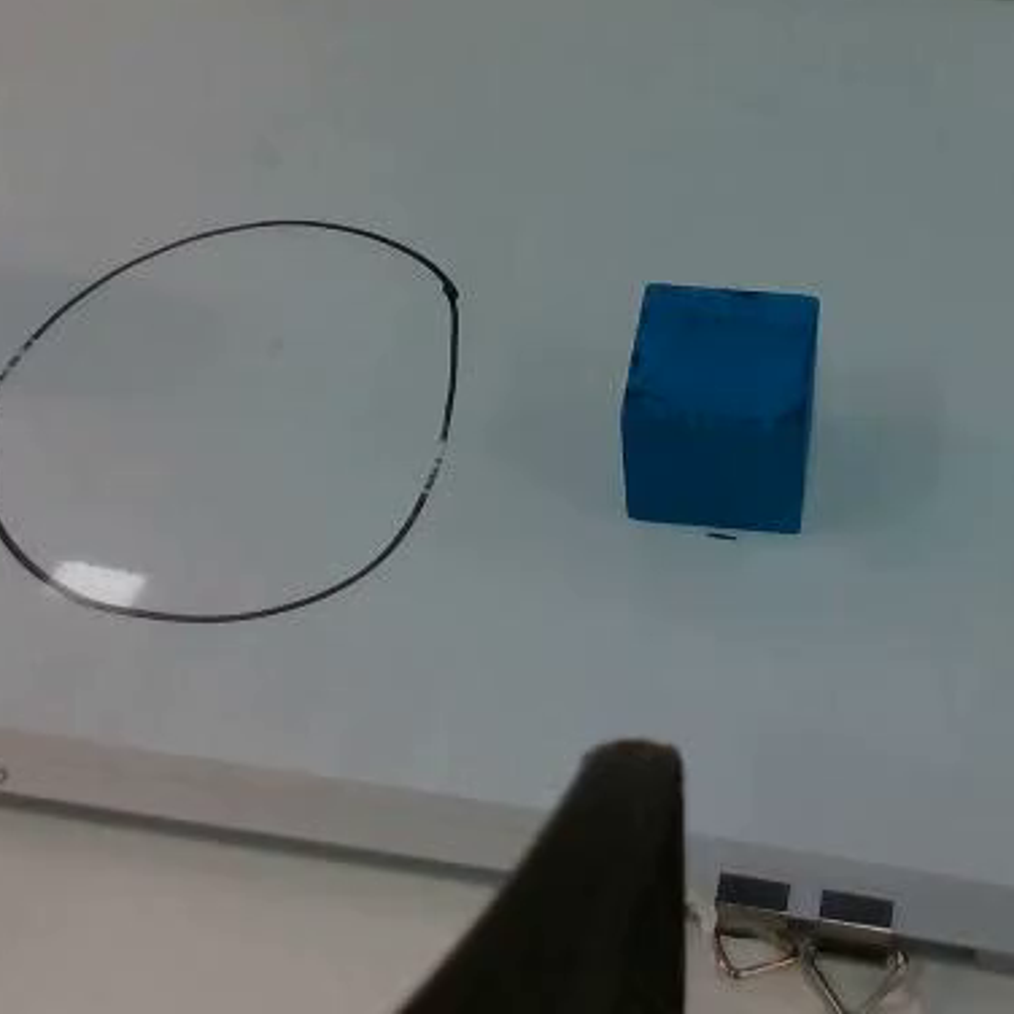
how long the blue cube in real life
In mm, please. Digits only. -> 69
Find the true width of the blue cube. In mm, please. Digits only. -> 49
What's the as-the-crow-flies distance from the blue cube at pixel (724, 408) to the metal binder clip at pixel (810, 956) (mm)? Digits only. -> 138
